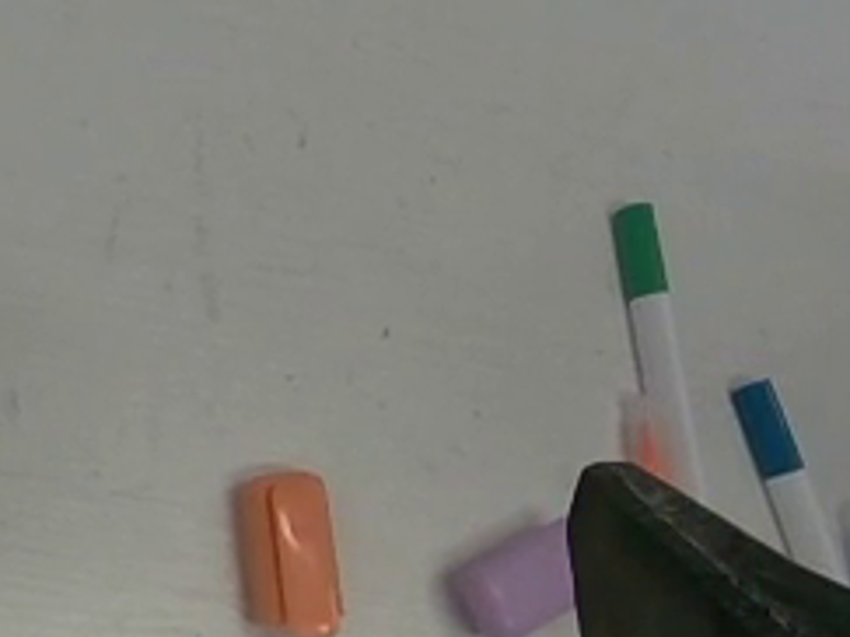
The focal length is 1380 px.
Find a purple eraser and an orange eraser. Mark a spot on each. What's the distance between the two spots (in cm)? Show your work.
Purple eraser: pixel (519, 586), depth ≈ 37.8 cm
Orange eraser: pixel (285, 533), depth ≈ 36.4 cm
Difference in the image plane ≈ 6.7 cm
Depth difference = 37.8 - 36.4 = 1.4 cm
Distance = sqrt(difference in the image plane^2 + depth difference^2) = sqrt(6.7^2 + 1.4^2) = 6.8 cm
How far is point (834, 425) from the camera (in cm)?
44.8
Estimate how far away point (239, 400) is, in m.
0.39
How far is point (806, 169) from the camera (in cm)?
47.4
